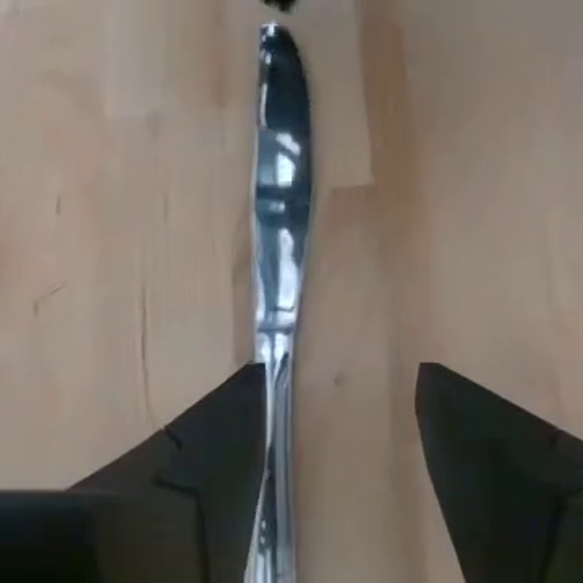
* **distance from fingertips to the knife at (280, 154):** 8.8 cm
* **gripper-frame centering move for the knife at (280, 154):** left 1.7 cm and up 3.8 cm
